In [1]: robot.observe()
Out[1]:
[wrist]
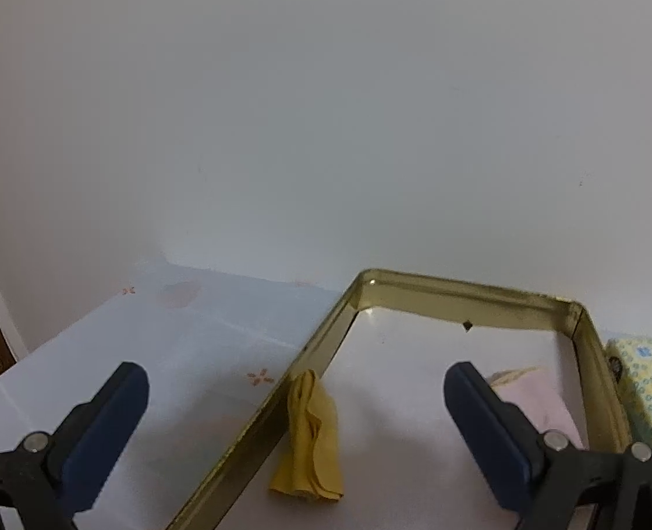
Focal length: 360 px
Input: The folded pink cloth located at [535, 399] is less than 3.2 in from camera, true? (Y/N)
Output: N
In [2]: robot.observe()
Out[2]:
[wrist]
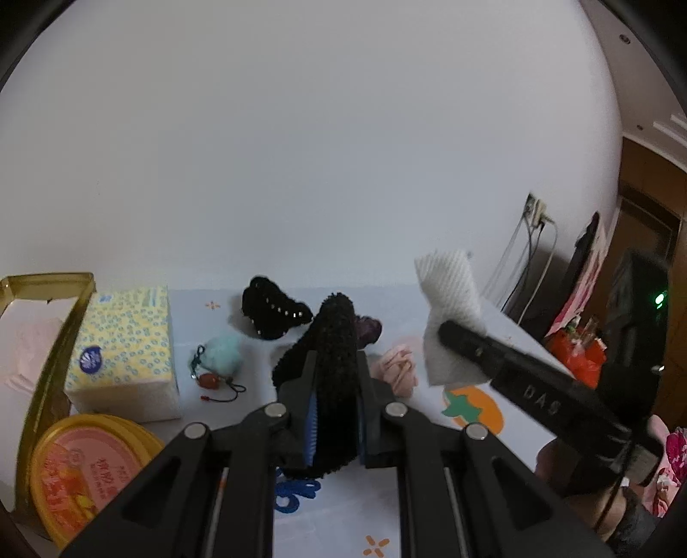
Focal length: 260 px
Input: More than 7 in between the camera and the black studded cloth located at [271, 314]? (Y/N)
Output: Y
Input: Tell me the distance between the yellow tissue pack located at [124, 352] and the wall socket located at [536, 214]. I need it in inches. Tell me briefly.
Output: About 37.2 in.
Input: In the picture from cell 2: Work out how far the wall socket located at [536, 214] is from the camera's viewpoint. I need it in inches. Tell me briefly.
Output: Estimated at 24.4 in.
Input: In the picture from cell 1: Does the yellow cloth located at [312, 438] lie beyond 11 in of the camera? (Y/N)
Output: N
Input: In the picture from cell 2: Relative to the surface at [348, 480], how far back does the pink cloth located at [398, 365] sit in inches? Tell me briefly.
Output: Estimated 3.5 in.
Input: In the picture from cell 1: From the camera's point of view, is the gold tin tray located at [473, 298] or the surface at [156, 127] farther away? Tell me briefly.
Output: It's the surface at [156, 127].
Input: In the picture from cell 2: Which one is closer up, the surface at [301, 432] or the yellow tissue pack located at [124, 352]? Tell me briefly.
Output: The surface at [301, 432] is closer.
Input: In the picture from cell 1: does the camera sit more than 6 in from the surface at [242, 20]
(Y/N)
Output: Y
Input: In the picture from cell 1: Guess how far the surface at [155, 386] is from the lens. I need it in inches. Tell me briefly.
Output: I'd say 9.0 in.
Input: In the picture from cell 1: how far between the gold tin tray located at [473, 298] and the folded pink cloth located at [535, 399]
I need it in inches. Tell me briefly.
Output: Somewhere around 4.3 in.
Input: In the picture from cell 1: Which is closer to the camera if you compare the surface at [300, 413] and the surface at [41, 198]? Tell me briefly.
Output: Looks like the surface at [300, 413].
